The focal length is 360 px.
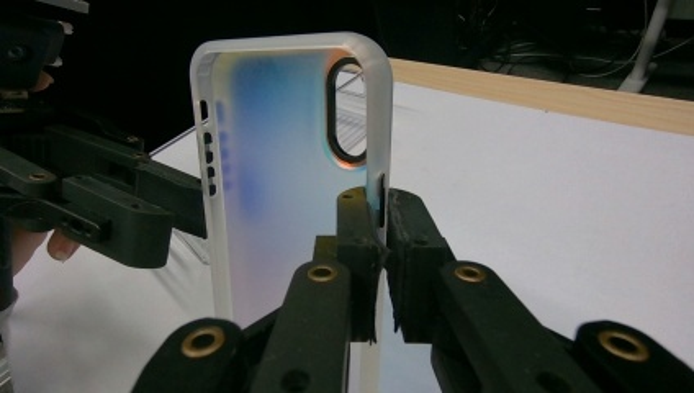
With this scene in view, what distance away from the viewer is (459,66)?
164.3cm

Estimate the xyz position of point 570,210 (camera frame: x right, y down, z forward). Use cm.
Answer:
(17.5, 1.2, 27.6)

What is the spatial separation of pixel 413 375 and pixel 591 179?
0.720 ft

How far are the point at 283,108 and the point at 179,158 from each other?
1.315ft

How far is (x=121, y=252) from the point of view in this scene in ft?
0.415

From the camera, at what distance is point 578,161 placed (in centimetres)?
31.1

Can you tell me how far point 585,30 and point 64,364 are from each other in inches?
79.76

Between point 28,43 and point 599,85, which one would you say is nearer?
point 28,43

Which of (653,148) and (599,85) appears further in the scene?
(599,85)

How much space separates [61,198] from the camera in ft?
0.434

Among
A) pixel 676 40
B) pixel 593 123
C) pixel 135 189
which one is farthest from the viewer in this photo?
pixel 676 40

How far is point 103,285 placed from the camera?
324 millimetres

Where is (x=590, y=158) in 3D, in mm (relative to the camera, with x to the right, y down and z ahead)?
(215, -33, 311)

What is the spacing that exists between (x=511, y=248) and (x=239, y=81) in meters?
0.233

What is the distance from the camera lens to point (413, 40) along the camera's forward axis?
1599mm

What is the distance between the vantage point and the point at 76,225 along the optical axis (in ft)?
0.422

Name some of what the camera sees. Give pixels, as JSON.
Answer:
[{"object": "phone case", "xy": [279, 154]}]

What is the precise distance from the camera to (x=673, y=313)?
208mm
